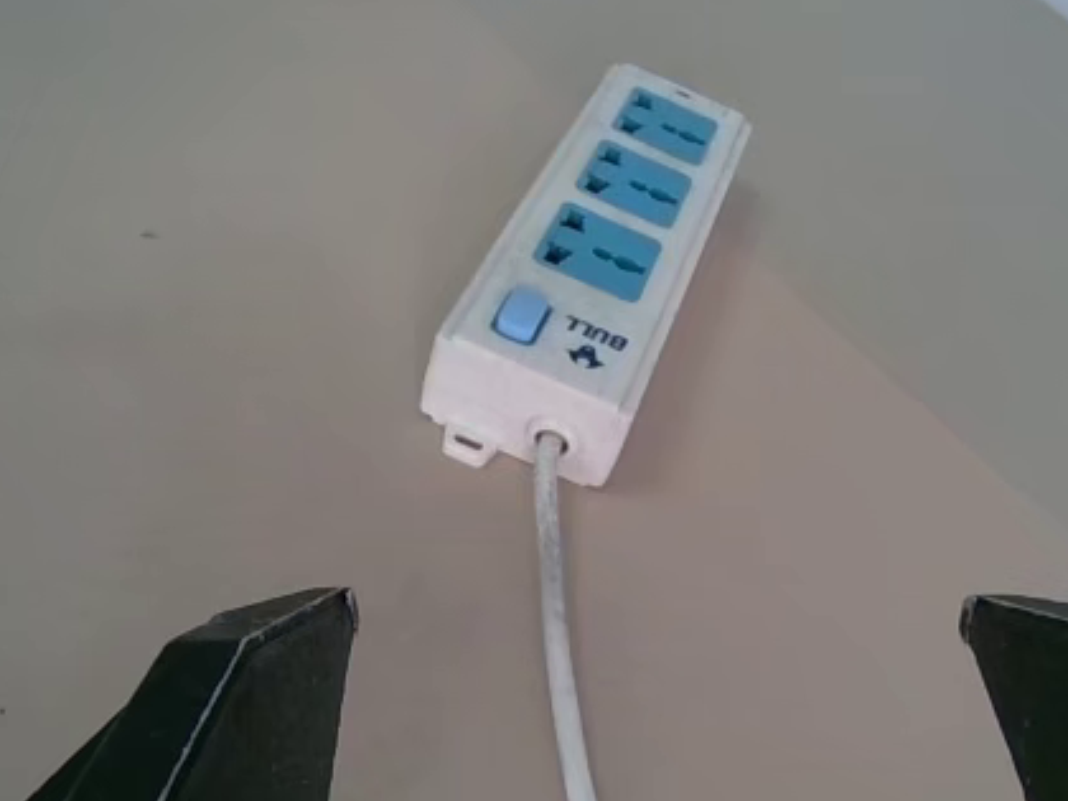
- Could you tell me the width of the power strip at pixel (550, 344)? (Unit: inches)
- about 2.2 in
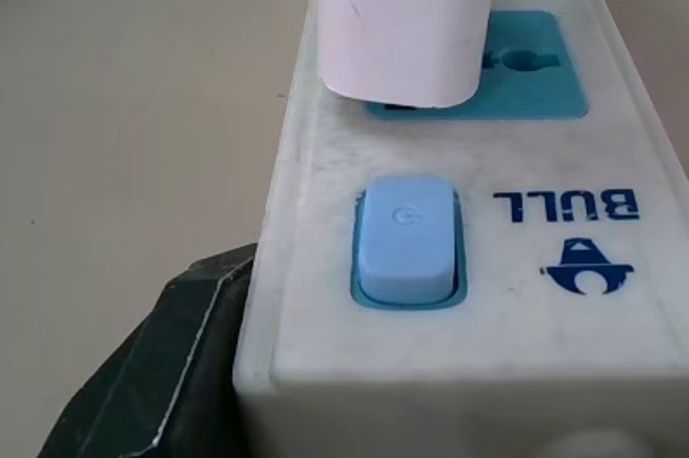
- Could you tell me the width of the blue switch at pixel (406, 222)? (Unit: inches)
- about 0.4 in
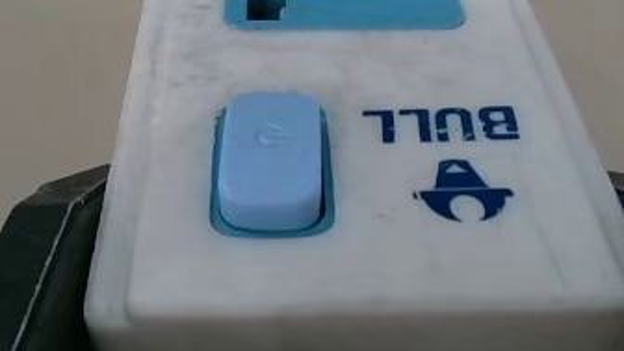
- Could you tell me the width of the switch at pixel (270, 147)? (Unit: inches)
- about 0.4 in
